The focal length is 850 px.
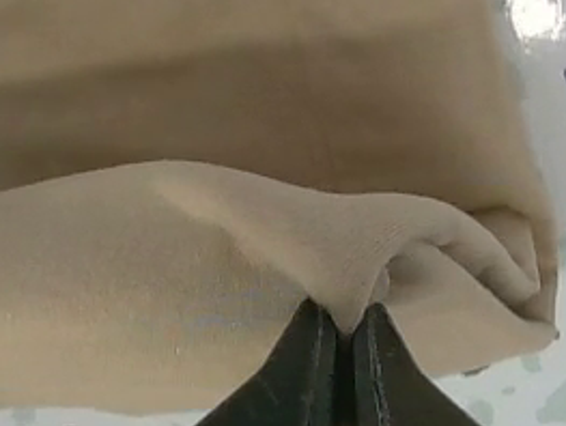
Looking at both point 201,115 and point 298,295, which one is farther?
point 201,115

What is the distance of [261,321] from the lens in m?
0.157

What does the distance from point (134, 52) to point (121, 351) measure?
0.137m

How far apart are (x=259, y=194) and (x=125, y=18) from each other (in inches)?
5.60

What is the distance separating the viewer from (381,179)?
27.8 centimetres

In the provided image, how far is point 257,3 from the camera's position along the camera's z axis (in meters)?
0.259

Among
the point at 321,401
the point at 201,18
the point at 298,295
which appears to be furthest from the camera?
the point at 201,18

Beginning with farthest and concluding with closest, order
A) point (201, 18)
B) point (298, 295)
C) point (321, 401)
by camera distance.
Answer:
point (201, 18) > point (298, 295) > point (321, 401)

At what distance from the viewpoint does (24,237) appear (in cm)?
17.3

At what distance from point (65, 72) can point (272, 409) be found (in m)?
0.219

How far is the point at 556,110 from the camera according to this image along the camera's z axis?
261mm

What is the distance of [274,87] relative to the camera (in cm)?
27.2

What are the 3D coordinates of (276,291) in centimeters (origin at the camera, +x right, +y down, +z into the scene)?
(-0.1, 1.4, 15.3)

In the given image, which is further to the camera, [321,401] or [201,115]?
[201,115]

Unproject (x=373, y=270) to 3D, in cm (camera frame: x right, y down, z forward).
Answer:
(1.5, 0.9, 13.7)

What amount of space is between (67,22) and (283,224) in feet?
0.535

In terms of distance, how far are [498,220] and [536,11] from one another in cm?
6.8

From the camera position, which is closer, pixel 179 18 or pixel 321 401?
pixel 321 401

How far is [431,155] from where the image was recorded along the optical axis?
268 mm

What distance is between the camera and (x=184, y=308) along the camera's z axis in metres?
0.160

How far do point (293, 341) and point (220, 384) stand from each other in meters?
0.054

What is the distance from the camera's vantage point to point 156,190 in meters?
0.162

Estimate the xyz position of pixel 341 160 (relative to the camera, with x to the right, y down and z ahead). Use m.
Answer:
(0.019, -0.017, 0.278)
